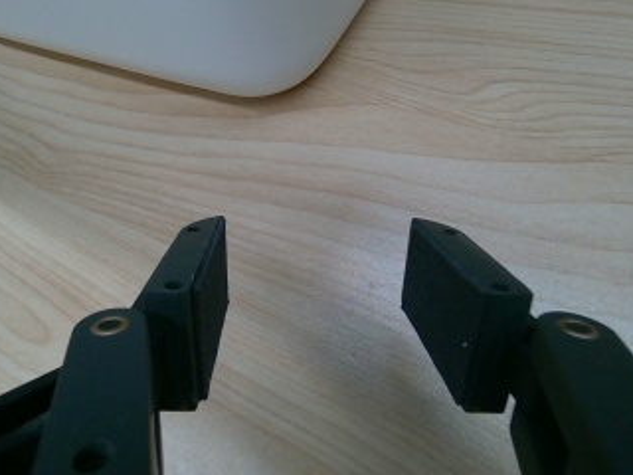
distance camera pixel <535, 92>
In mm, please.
166 mm
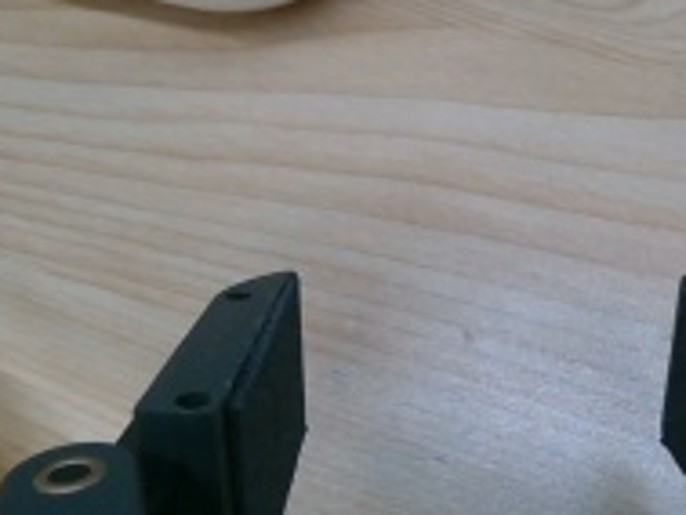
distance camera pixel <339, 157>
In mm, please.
159 mm
